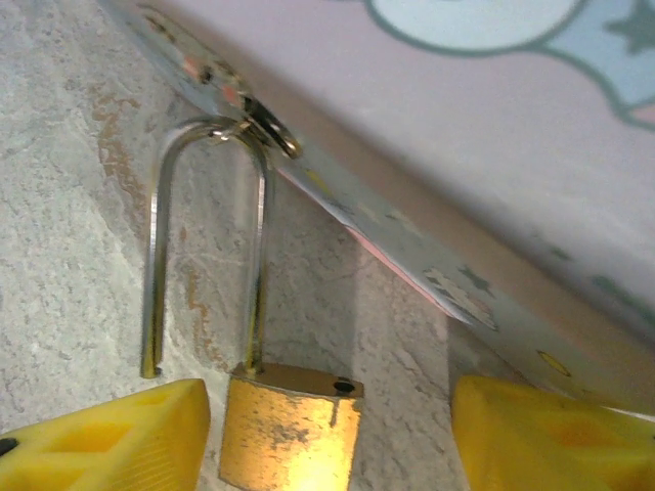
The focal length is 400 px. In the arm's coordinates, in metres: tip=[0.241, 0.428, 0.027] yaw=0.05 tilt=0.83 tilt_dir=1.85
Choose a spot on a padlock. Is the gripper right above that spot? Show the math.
Padlock: pixel (292, 416)
Where the gripper would land: (333, 397)
Error right in the picture ≈ -0.005 m
Error up in the picture ≈ -0.004 m
Picture right, in the arm's axes = (cos(yaw), sin(yaw)) = (cos(0.05), sin(0.05)) = (0.999, 0.050)
Picture up, in the arm's axes = (-sin(yaw), cos(yaw)) = (-0.050, 0.999)
Move = error right × picture right + error up × picture up = -0.005 × (0.999, 0.050) + (-0.004) × (-0.050, 0.999) = (-0.005, -0.004) m
Target = tip + move = (0.241, 0.428) + (-0.005, -0.004) = (0.236, 0.424) m
Distance to move = √((-0.005)² + (-0.004)²) = 0.006 m
Lined up (within 0.02 m)? 0.006 < 0.02, so yes
